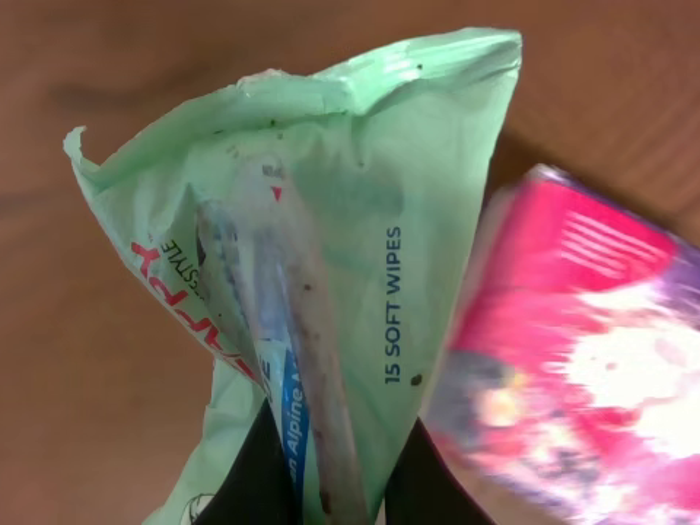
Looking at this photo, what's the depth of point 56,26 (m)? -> 0.218 m
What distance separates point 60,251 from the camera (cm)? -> 20.9 cm
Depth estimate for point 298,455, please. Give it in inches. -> 2.6 in
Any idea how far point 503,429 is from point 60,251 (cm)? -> 20.5 cm
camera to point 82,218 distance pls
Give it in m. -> 0.212 m
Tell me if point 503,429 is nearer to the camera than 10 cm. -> no
